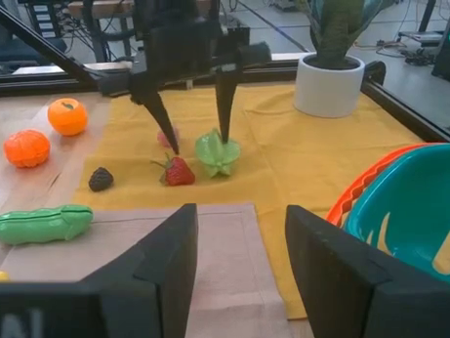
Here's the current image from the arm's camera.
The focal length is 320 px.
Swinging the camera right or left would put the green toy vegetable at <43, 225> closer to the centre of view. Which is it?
Left.
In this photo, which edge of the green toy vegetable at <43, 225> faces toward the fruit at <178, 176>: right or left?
Right.
